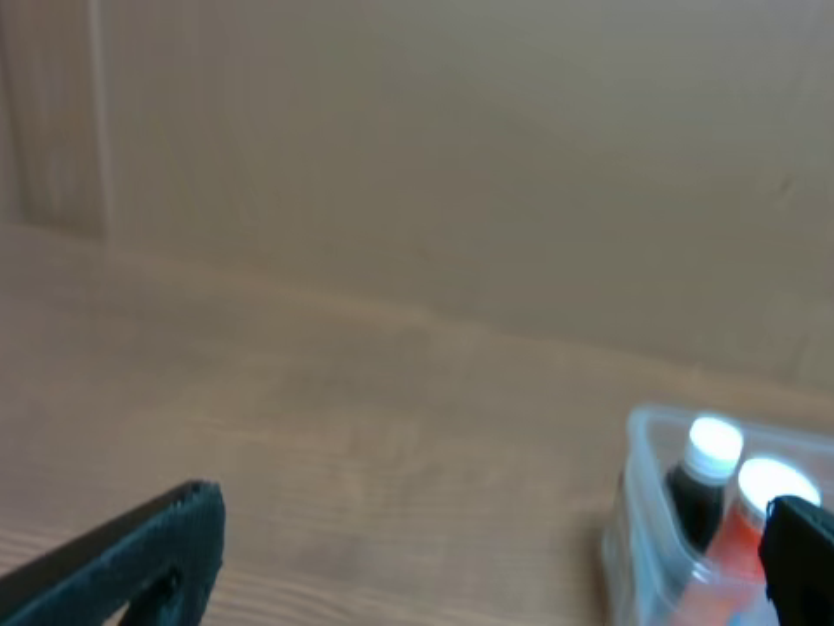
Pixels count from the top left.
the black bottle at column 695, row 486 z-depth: 31.5 cm.
